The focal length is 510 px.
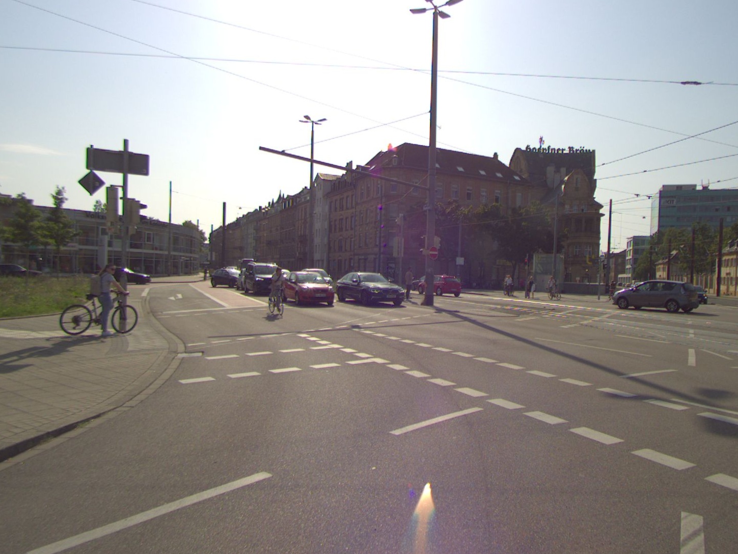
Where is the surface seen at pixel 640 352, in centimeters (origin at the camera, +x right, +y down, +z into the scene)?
(558, 150, 1018)

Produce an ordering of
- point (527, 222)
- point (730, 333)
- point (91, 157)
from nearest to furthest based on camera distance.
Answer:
1. point (91, 157)
2. point (730, 333)
3. point (527, 222)

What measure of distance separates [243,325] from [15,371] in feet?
24.2

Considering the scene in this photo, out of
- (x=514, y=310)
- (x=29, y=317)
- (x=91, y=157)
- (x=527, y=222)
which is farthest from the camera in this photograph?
(x=527, y=222)

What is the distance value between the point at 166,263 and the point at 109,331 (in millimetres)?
60848

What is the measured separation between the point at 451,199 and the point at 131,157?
174 feet

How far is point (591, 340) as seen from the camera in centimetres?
1189

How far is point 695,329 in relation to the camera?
15.5 meters

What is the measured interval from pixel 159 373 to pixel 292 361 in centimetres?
210

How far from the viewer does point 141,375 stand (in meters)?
7.58

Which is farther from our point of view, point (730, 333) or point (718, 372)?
point (730, 333)

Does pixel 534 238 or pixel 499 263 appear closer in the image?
pixel 534 238

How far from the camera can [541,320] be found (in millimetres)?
17308

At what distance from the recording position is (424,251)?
78.7ft

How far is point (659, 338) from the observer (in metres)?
13.1

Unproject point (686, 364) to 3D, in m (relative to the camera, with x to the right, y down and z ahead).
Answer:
(5.70, 1.52, 8.88)

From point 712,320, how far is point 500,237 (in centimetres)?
4843

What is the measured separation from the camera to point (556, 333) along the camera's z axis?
1314cm

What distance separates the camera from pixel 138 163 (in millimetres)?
12780

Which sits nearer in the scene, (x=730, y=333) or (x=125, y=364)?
(x=125, y=364)

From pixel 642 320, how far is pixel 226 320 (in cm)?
1526

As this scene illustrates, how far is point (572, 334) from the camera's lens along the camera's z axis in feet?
43.3

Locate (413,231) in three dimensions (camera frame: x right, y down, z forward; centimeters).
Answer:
(617, -609, 6944)
